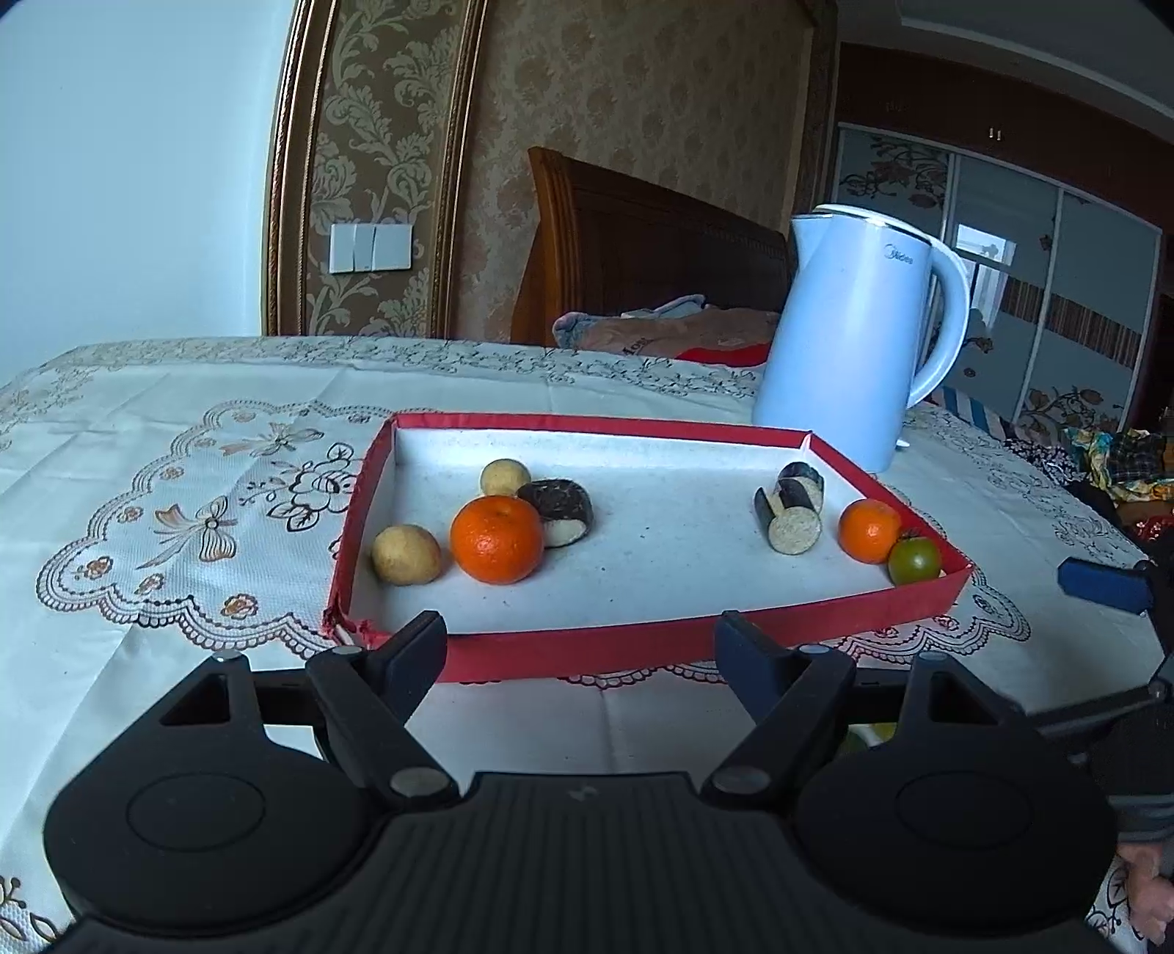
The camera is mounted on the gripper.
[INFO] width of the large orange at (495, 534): 4.2 centimeters.
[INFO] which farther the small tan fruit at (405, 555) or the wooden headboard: The wooden headboard.
